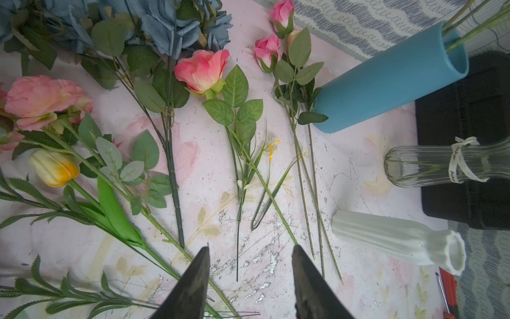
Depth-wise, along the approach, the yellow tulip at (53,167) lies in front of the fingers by 109 millimetres.
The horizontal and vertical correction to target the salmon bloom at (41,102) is 213 millimetres to the left and 51 millimetres up.
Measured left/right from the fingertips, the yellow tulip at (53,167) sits 220 millimetres to the left.
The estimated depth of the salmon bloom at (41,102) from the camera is 181 millimetres.
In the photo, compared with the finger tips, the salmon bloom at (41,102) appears higher.
